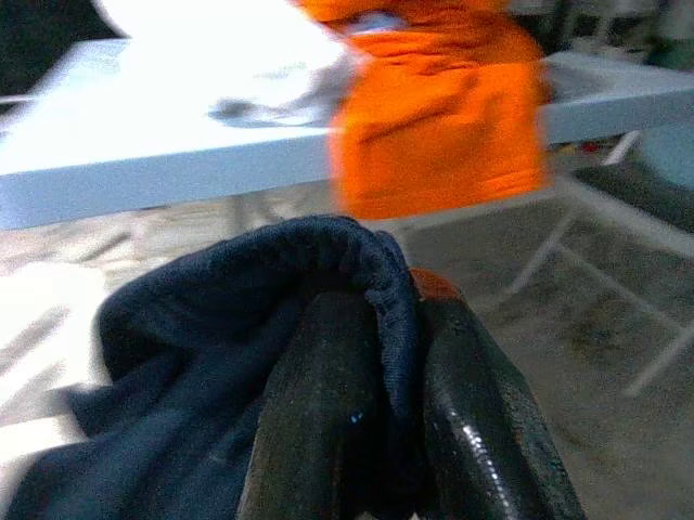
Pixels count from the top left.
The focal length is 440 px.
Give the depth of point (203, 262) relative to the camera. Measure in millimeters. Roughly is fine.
91 millimeters

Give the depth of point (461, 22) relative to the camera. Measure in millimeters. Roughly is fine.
427 millimeters

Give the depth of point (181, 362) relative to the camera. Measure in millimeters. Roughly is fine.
112 millimeters

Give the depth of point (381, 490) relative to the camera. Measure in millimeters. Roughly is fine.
64 millimeters

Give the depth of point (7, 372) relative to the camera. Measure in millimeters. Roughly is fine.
1060 millimeters

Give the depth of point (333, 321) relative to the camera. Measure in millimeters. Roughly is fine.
67 millimeters

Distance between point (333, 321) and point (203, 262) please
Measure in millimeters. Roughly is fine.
38 millimeters

